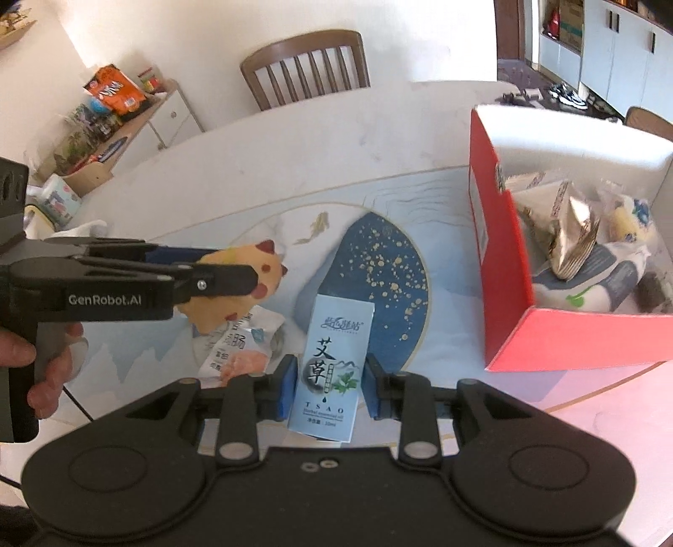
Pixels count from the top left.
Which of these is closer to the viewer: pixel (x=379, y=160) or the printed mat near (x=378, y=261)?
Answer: The printed mat near (x=378, y=261).
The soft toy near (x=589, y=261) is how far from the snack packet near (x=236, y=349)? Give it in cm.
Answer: 29.5 cm.
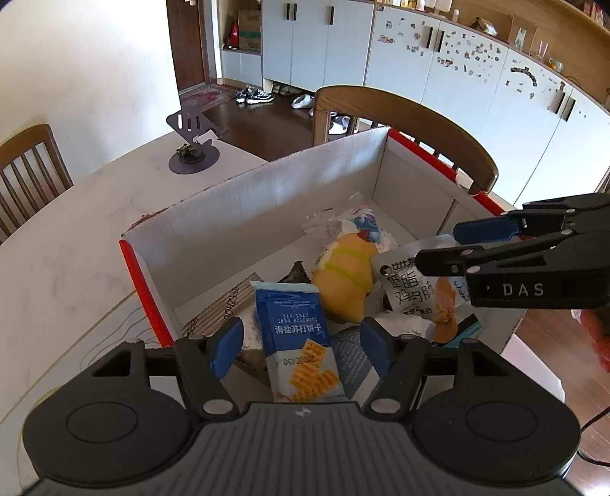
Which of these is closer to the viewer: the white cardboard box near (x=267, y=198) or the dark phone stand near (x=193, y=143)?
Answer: The white cardboard box.
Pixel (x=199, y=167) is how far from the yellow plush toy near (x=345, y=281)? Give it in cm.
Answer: 29.9 cm.
